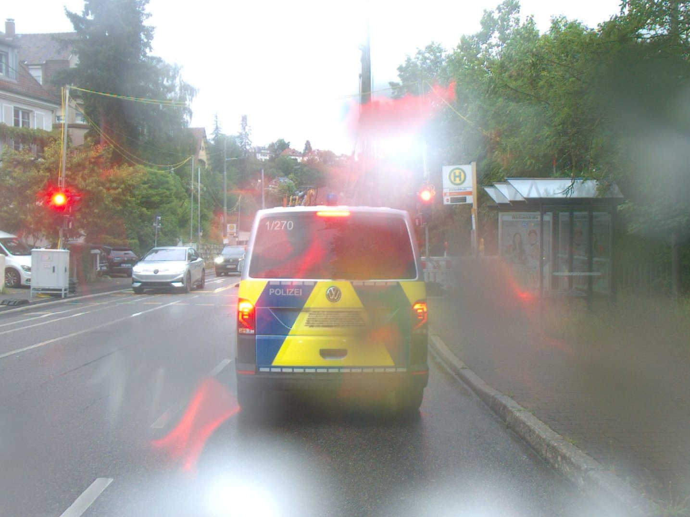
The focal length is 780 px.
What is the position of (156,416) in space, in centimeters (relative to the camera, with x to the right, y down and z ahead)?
(-177, 141, 721)

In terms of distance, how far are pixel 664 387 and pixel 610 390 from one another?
86cm

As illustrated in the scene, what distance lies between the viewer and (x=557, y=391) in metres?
8.18

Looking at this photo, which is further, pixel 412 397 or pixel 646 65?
pixel 646 65

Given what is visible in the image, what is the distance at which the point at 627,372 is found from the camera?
9504 mm

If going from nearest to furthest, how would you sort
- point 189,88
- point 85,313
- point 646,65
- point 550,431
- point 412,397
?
point 550,431 < point 412,397 < point 646,65 < point 85,313 < point 189,88

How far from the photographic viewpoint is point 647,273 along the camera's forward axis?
23179mm

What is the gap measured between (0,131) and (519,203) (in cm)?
2931

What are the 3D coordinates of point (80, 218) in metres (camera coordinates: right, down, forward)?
(-9.58, -1.38, 27.78)

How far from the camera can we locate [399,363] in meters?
7.04

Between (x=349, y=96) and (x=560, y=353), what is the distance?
13.4 metres

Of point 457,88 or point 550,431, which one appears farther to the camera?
point 457,88

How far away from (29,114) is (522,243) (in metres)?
29.8

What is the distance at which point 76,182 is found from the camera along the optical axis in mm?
27624

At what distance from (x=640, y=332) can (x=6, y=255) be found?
18.6m

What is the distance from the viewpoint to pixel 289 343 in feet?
22.8

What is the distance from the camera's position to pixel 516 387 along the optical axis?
854cm

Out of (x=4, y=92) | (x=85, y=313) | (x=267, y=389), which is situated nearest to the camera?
(x=267, y=389)

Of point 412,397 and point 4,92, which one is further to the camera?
point 4,92

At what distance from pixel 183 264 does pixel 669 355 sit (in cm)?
1817

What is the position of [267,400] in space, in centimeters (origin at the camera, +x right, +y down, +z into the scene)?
(-70, 122, 694)

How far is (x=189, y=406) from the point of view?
7.71 metres

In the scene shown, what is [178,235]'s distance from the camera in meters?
44.7
